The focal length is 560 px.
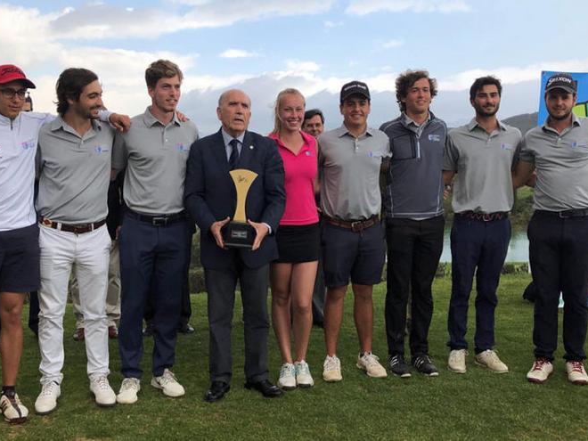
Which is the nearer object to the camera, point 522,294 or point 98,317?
point 98,317

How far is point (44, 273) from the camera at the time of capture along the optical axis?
342 cm

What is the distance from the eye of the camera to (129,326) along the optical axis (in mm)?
3693

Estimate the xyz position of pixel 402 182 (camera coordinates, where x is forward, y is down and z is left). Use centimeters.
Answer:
(407, -28, -79)

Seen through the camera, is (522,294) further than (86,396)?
Yes

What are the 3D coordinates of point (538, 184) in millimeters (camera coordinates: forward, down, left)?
(4125, -263, -1808)

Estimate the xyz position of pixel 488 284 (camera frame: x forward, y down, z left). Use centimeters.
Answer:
(432, 50, -151)

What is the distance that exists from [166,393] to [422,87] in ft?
9.14

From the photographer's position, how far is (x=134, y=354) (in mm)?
3727

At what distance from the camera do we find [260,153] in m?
3.56

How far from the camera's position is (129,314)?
369 cm

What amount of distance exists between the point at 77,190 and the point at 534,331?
350 centimetres

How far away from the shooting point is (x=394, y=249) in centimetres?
413

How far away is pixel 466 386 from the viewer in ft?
13.0

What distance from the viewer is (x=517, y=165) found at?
4.34 meters

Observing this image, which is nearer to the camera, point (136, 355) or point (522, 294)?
point (136, 355)

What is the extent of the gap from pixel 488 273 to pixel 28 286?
322 centimetres

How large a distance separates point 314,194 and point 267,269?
27.0 inches

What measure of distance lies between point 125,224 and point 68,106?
2.64ft

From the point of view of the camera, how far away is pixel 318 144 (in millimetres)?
3943

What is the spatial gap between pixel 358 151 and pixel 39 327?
2.37m
